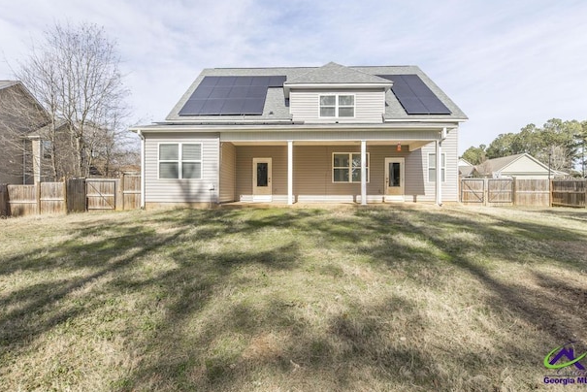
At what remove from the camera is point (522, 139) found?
174ft

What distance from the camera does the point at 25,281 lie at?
3.80 meters

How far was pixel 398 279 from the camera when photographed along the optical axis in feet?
12.1

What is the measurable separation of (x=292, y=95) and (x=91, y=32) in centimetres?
1267

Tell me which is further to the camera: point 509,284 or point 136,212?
point 136,212

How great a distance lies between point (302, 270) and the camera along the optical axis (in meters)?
4.10

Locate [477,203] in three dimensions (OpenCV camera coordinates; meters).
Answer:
(9.60, 0.37, 13.84)

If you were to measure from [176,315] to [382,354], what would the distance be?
6.90 ft

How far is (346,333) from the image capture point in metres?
2.53

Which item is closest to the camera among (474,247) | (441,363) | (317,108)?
(441,363)

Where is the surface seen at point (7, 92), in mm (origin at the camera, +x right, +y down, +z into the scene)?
(-17351, -6270, 15765)

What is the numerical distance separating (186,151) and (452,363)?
34.8 feet

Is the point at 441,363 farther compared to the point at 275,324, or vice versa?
the point at 275,324

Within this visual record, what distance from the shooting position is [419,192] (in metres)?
12.6

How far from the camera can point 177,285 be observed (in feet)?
11.8

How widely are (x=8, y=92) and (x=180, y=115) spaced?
12.9 metres

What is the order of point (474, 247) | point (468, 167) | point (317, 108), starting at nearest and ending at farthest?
point (474, 247), point (317, 108), point (468, 167)

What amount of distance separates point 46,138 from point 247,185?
41.2 ft

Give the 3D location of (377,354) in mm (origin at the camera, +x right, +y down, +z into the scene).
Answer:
(707, 1332, 2247)

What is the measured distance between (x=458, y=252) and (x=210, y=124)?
10061 mm

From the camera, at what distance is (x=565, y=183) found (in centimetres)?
1337

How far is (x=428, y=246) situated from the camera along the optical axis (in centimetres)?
523

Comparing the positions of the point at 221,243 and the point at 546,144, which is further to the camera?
the point at 546,144
